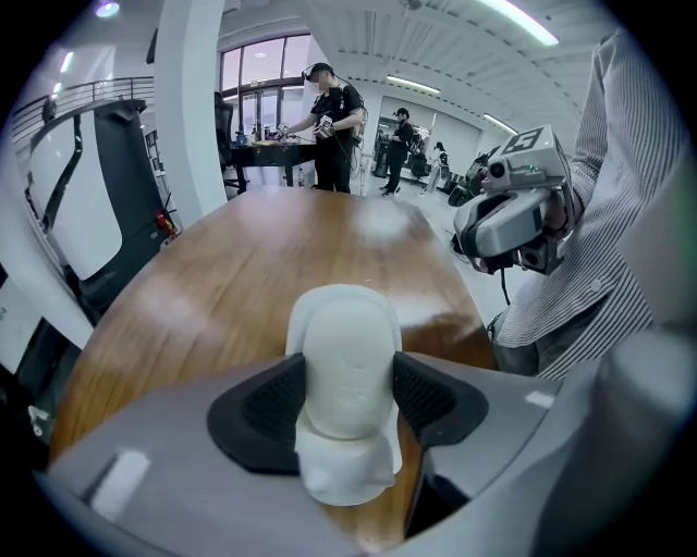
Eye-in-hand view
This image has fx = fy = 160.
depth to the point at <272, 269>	24 centimeters
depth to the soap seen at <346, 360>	9 centimeters
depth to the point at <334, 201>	46 centimeters
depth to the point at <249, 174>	117 centimeters
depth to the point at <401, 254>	31 centimeters
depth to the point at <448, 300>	24 centimeters
